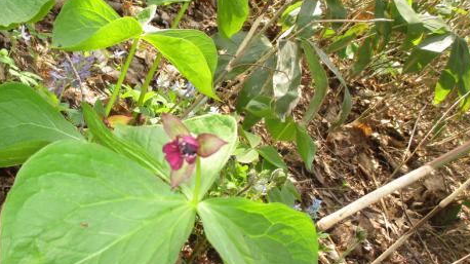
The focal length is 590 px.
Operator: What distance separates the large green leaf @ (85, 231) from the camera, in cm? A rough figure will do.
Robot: Depth: 38 cm.
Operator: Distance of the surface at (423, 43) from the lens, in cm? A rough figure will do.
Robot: It's roughly 92 cm from the lens.
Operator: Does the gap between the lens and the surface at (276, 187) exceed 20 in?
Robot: yep
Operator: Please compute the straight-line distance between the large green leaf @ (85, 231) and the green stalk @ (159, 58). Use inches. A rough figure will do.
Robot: 13 in
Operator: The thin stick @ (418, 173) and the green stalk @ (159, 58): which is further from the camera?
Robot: The green stalk is more distant.
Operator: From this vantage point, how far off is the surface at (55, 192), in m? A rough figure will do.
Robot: Its depth is about 0.38 m.
